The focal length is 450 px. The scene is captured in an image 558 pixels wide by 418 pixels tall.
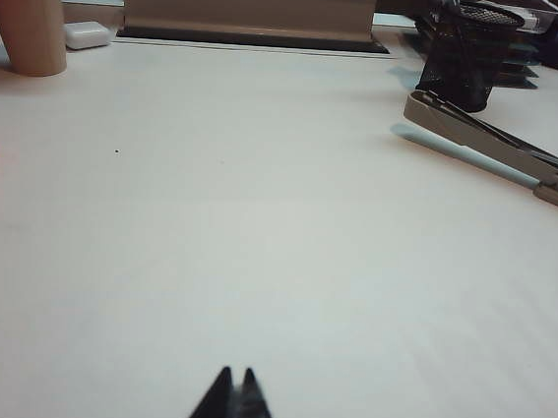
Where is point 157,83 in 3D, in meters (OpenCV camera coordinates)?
(-0.130, -0.136, 0.482)

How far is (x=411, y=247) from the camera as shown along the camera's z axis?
315 millimetres

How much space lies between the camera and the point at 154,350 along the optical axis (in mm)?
231

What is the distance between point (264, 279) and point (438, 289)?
0.366 ft

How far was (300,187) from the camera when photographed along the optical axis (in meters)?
0.358

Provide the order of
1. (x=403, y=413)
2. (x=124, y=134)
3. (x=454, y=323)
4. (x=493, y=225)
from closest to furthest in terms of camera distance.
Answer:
(x=403, y=413) → (x=454, y=323) → (x=493, y=225) → (x=124, y=134)

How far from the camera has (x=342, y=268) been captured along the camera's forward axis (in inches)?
11.49

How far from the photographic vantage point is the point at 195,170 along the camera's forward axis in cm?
36.1

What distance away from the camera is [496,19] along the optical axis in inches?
19.46

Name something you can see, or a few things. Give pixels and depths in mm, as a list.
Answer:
- white table [253, 224]: 316 mm

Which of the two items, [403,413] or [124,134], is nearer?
[403,413]

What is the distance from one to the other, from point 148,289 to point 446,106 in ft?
1.017

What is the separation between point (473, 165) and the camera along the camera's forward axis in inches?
16.30

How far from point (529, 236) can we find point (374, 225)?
4.73 inches

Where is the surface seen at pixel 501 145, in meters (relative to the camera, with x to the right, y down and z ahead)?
(0.195, -0.056, 0.393)

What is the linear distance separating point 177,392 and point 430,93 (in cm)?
34.2

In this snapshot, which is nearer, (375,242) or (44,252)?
(44,252)

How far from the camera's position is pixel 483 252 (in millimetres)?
319
